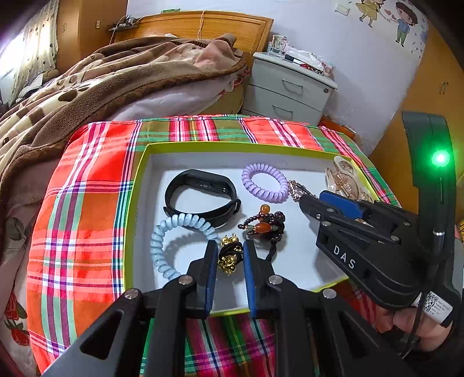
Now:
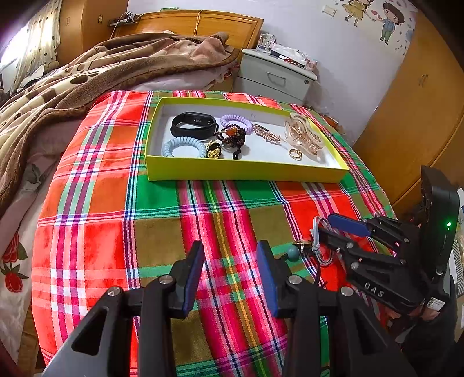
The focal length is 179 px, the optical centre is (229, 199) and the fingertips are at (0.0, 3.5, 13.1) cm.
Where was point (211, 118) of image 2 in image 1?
[228, 184]
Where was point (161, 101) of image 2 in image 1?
[149, 148]
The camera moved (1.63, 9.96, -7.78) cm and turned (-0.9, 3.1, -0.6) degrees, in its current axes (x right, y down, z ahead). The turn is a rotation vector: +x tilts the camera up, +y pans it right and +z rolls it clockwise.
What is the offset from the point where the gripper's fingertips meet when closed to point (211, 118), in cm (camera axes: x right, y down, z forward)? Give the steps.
Same point in image 1: (228, 184)
Lens distortion: too large to triangulate
Depth by eye ≈ 23.6 cm
Right of the camera ≈ -2.6 cm
Down from the camera ≈ -11.5 cm
From the fingertips = (right, down, depth) − fingertips = (-2.6, -11.5, 23.6) − (0.0, 3.5, 13.1) = (-2.6, -15.0, 10.5) cm
If I closed now, would that point be between the fingertips? no
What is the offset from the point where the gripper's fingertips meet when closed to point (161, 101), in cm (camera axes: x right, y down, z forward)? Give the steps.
Same point in image 1: (149, 148)
Lens distortion: too large to triangulate
Depth by eye ≈ 22.9 cm
Right of the camera ≈ -10.3 cm
Down from the camera ≈ -14.9 cm
From the fingertips = (right, down, depth) − fingertips = (-10.3, -14.9, 22.9) − (0.0, 3.5, 13.1) = (-10.3, -18.4, 9.8) cm
If I closed now, would that point be between the fingertips? no
